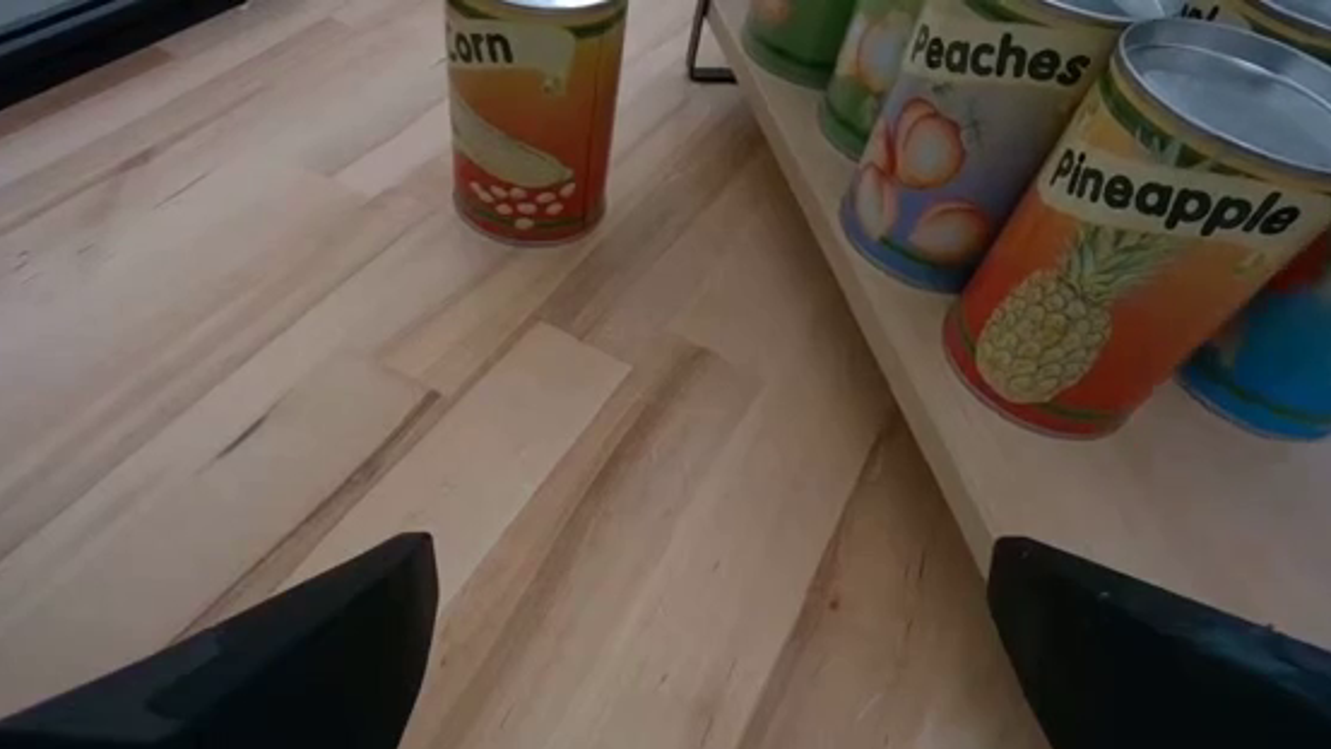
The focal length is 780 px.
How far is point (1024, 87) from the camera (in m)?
0.221
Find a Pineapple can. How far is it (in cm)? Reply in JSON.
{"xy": [1226, 140], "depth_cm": 17.2}
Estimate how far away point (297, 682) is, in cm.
7.0
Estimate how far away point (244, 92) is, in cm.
36.2
